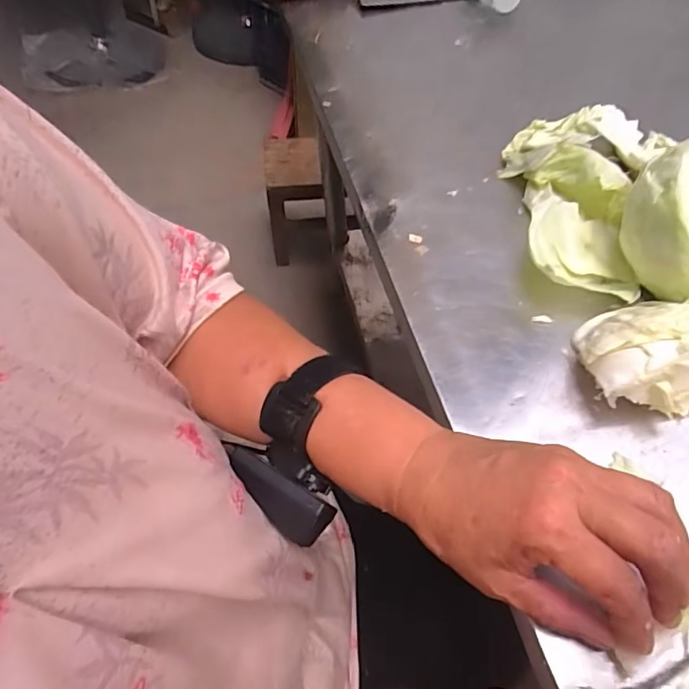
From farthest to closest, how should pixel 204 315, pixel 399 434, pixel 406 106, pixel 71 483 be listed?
pixel 406 106, pixel 204 315, pixel 399 434, pixel 71 483

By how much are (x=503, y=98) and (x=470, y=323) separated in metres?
0.316

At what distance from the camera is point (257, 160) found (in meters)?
1.810

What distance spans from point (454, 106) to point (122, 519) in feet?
1.647

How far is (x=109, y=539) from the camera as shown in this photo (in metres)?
0.197

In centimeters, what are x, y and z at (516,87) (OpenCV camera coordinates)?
(18.3, -27.2, 56.2)

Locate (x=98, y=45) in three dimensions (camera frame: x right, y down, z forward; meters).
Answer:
(-0.885, -1.075, 1.985)

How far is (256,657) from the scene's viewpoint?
11.42 inches

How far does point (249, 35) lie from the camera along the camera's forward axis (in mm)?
2139

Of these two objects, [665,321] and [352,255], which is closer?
[665,321]

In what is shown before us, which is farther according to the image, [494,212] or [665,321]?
[494,212]

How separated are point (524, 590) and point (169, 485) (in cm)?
17.2

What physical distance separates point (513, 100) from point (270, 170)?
2.753 feet

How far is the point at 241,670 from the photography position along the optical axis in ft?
0.911

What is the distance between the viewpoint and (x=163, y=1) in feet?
7.678

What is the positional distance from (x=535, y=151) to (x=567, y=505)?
1.060ft

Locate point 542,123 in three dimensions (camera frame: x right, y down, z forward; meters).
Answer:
(0.182, -0.201, 0.481)

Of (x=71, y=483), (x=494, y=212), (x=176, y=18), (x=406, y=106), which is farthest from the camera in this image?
(x=176, y=18)

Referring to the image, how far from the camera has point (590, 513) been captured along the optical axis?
22.1 cm

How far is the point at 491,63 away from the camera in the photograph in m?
0.589

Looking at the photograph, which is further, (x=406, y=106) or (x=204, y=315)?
(x=406, y=106)

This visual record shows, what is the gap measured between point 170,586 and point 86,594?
37 millimetres

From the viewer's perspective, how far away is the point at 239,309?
337mm
